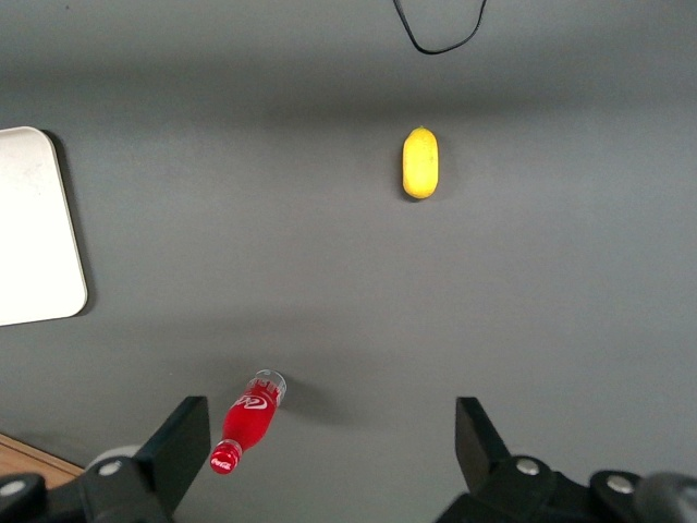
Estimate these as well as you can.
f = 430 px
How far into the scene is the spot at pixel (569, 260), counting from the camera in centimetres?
Around 57.2 cm
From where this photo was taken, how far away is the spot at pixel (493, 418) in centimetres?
Around 64.1 cm
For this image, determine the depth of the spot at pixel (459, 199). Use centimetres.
Around 56.3 cm
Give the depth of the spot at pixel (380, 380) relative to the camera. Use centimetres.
Around 60.4 cm
